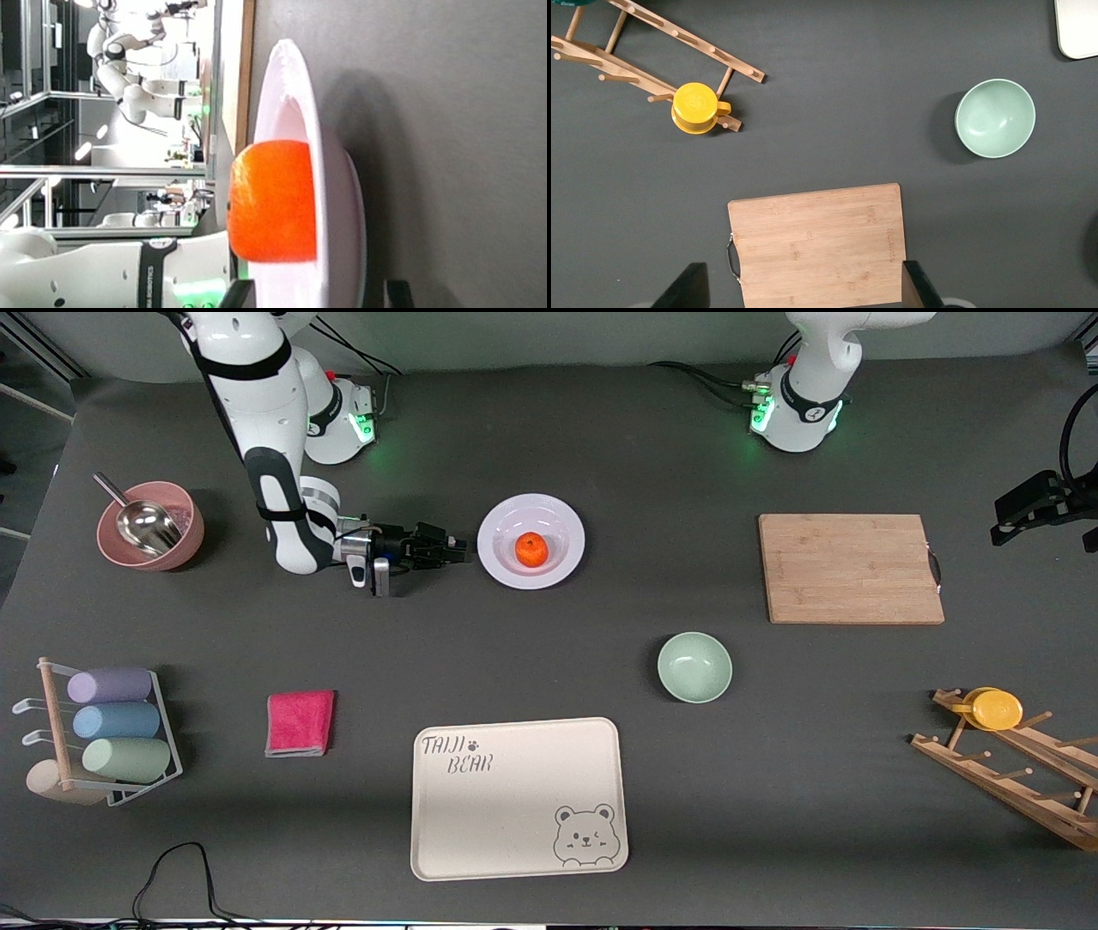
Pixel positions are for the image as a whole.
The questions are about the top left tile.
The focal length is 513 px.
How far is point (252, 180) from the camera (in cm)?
25.4
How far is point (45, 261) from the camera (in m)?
0.76
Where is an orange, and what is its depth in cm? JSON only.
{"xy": [274, 201], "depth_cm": 24.7}
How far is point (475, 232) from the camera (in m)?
0.15
